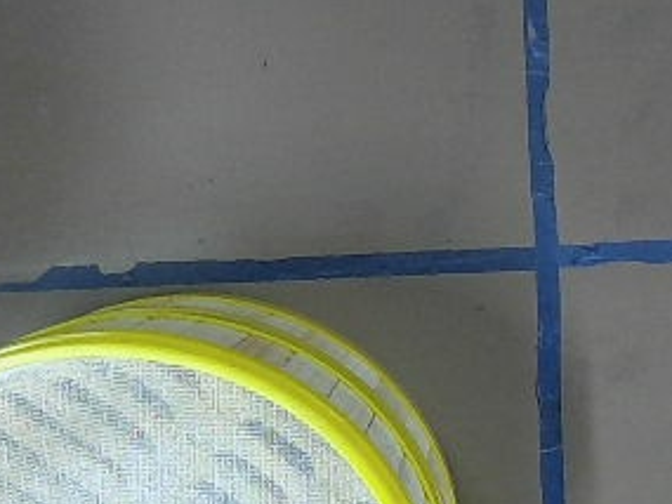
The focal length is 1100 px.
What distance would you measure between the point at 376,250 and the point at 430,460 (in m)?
0.094

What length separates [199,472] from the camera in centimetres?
39.4

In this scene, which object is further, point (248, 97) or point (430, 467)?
point (248, 97)

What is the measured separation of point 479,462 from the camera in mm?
468

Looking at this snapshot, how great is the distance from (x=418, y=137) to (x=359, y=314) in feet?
0.257

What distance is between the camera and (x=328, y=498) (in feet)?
1.265

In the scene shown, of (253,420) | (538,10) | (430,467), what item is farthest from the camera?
(538,10)

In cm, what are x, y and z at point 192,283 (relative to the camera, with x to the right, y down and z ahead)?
(-6.0, 1.4, 47.9)

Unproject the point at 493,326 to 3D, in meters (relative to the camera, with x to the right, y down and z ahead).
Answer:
(0.067, 0.031, 0.464)

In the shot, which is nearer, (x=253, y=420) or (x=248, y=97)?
(x=253, y=420)

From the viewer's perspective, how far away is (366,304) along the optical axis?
470 mm

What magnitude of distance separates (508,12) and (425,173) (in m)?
0.073

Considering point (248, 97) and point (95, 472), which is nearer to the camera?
point (95, 472)

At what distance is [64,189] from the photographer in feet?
1.587

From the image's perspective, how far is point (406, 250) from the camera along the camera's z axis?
1.531 feet

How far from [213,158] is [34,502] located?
157 mm

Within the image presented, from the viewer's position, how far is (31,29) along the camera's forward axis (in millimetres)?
482

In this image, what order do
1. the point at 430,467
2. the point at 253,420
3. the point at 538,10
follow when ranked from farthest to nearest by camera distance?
1. the point at 538,10
2. the point at 430,467
3. the point at 253,420

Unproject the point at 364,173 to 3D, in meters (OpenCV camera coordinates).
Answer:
(0.012, -0.033, 0.467)

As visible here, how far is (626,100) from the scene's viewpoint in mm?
452

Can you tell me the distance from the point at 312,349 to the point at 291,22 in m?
0.142

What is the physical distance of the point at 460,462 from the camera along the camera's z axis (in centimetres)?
46.9

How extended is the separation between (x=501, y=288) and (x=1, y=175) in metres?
0.213
